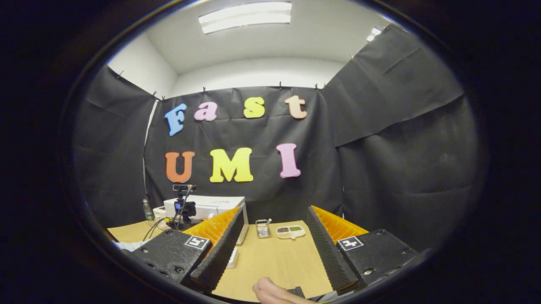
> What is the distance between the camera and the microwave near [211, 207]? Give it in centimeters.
around 56.0 cm
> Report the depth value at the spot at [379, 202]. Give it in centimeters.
around 57.1 cm
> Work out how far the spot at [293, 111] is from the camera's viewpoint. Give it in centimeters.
around 116.0 cm
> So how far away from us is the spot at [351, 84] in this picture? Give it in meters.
around 0.754 m
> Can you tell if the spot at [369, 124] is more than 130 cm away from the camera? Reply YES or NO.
NO
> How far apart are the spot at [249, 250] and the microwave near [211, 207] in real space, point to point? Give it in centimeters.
around 30.5 cm
